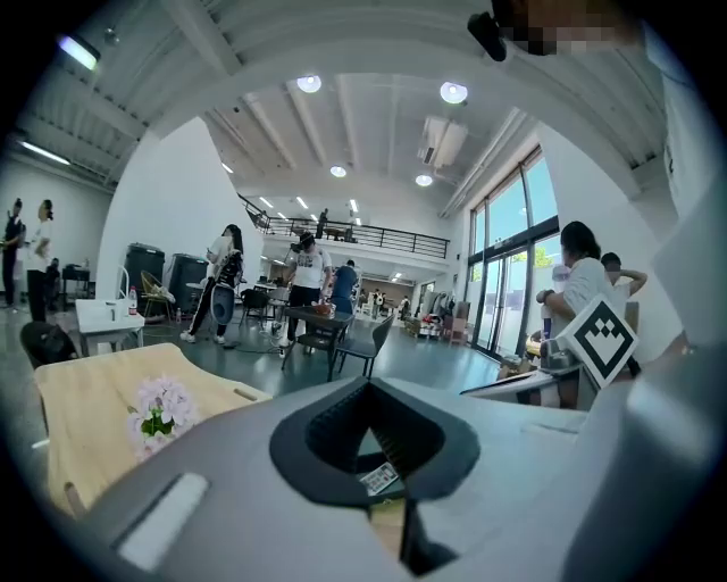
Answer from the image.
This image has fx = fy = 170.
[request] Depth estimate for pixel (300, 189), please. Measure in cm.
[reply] It's about 618.7 centimeters away.
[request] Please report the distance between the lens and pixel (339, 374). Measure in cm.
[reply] I'd estimate 179.0 centimeters.
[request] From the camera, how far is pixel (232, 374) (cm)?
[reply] Close to 124.6 centimeters.
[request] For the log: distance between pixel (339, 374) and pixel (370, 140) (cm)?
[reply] Just about 614.1 centimeters.
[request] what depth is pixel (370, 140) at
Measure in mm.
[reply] Close to 4273 millimeters.
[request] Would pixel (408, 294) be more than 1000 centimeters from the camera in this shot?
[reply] no
